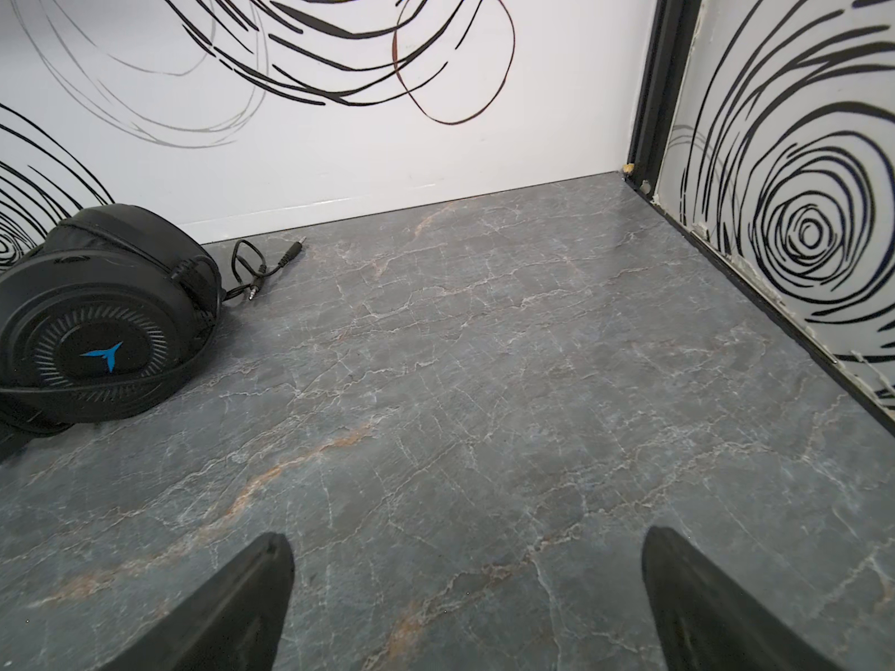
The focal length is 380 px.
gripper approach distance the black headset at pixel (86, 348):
13 cm
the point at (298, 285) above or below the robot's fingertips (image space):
above
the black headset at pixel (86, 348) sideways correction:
left 21 cm
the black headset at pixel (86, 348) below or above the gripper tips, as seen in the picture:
above
